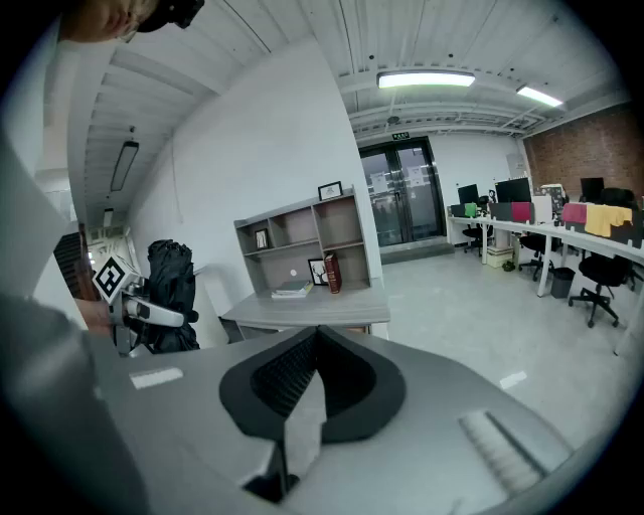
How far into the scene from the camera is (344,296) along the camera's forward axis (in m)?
0.91

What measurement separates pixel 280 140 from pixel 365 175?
296.4 cm

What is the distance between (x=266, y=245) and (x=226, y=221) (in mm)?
510

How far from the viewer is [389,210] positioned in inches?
133.19

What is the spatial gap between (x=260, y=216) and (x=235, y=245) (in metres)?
0.42

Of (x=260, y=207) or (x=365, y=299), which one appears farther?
(x=260, y=207)

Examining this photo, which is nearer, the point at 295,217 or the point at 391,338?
the point at 295,217

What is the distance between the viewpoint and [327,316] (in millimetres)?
755

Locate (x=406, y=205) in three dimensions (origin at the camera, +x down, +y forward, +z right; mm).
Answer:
(-1177, 3236, 2090)

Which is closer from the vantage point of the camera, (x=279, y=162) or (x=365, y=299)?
(x=365, y=299)

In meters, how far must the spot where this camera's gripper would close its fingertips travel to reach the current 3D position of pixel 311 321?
0.70

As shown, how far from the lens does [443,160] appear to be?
8.520 ft

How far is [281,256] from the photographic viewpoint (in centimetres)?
122.0

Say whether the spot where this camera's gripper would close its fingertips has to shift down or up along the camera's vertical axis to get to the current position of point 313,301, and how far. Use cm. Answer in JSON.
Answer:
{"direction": "down", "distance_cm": 24.3}

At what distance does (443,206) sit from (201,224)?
178.31 inches

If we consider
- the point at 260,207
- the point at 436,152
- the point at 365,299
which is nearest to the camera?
the point at 365,299

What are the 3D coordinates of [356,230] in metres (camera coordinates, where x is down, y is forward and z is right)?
(-0.162, 0.994, 0.257)

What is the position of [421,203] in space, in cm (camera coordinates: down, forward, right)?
(-122.2, 311.1, 244.4)

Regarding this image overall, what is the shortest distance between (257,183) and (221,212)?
1.611ft

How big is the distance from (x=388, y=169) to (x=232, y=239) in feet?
11.86

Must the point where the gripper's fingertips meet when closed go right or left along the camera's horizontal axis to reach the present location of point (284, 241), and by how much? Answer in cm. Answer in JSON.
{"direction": "left", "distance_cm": 25.9}

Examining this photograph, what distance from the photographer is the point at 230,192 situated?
119.8 centimetres

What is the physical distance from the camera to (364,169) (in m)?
3.31

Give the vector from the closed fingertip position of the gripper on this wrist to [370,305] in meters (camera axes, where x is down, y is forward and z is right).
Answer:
(0.211, 0.641, 0.280)

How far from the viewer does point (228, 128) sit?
104.4cm

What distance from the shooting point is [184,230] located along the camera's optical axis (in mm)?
1522

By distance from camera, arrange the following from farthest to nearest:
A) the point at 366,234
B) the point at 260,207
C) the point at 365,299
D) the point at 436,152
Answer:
the point at 436,152
the point at 260,207
the point at 366,234
the point at 365,299
